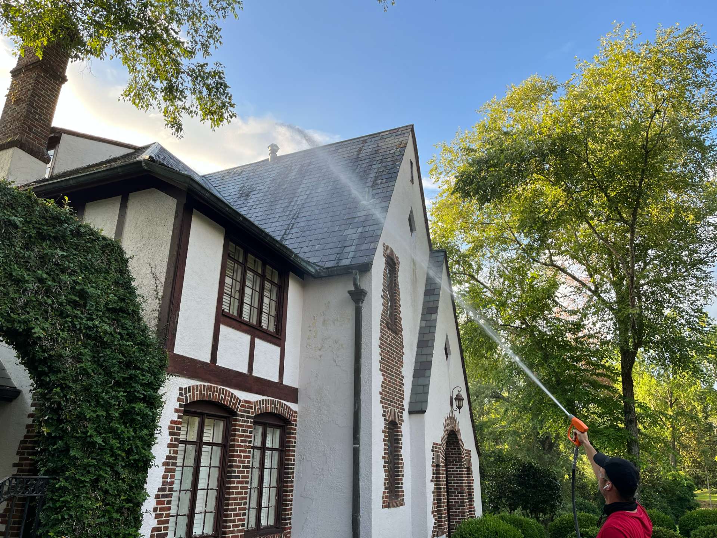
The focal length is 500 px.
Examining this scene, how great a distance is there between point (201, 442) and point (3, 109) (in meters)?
7.77

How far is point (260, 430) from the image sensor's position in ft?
28.5

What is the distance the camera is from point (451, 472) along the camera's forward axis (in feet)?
43.5

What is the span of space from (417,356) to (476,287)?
975 cm

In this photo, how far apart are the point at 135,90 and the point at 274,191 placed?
4.84 meters

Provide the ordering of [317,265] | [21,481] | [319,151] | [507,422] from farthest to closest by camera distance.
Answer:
[507,422]
[319,151]
[317,265]
[21,481]

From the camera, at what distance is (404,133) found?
13977 mm

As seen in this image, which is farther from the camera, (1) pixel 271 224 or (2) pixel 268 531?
(1) pixel 271 224

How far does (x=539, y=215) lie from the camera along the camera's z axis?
56.1 ft

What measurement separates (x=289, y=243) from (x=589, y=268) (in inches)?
500

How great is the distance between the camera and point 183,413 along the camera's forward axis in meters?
6.82

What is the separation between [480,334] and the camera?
2062 centimetres

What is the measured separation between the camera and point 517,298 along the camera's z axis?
743 inches

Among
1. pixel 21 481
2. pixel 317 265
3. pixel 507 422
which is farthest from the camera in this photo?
pixel 507 422

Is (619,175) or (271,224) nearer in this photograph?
(271,224)

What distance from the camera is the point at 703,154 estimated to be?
49.4ft

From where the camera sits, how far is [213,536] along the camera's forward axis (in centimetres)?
718

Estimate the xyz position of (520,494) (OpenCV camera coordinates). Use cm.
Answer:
(608, 848, 1861)

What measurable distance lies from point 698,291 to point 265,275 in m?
13.9

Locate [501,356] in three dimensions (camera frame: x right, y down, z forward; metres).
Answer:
(6.05, 3.68, 20.92)

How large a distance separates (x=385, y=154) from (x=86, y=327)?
948 centimetres

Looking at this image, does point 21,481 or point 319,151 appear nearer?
point 21,481

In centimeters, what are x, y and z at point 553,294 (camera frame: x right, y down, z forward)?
(723, 96, 1833)
